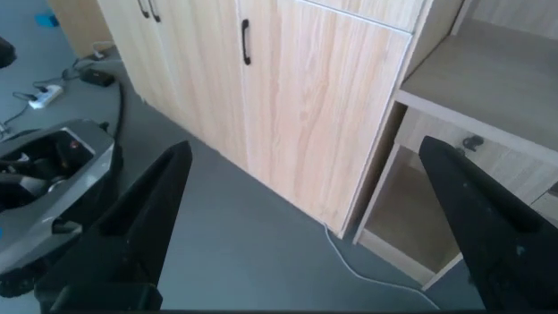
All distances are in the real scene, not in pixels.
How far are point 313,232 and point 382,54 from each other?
645 millimetres

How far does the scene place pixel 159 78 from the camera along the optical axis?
109.7 centimetres

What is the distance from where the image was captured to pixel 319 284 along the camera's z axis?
904 millimetres

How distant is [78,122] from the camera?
40.40 inches

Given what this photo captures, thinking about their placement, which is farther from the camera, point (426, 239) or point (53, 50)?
point (53, 50)

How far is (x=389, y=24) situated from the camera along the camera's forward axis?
503 mm

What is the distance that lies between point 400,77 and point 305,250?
630 mm

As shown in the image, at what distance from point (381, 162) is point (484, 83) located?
0.281 metres

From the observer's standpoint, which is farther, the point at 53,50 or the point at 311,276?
the point at 53,50

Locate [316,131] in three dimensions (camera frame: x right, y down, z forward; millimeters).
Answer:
(96, -65, 750)

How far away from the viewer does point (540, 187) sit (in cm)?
51.5

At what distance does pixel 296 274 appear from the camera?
3.015 ft

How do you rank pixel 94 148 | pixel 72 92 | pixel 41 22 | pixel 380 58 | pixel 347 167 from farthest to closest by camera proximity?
1. pixel 41 22
2. pixel 72 92
3. pixel 94 148
4. pixel 347 167
5. pixel 380 58

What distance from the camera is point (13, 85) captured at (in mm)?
1425

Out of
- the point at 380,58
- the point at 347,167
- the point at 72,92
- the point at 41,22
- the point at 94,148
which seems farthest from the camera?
the point at 41,22

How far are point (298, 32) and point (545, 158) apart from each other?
48.9 centimetres

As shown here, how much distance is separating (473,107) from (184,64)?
0.797 metres

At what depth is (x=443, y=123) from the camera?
54.8 centimetres

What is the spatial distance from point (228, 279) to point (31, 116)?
3.756ft

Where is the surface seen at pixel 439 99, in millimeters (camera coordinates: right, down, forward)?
(294, -104, 539)

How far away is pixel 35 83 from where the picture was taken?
1.428 m

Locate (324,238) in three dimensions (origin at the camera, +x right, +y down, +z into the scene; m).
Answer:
(0.155, 0.275, 0.991)
